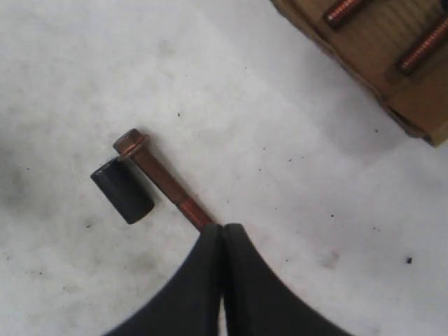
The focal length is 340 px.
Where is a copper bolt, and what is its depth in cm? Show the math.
Location: (131, 146)
Opposite edges: (124, 135), (194, 226)
Apparent span = sqrt((194 - 124)**2 + (226 - 135)**2) = 115 px
Actual span ~ 6.4 cm
Depth = focal length * actual span / apparent span = 340 * 6.4 / 115 = 18.9 cm
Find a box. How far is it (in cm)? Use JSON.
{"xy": [369, 45], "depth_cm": 16.3}
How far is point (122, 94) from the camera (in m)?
0.18
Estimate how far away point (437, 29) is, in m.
0.15
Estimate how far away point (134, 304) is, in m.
0.23
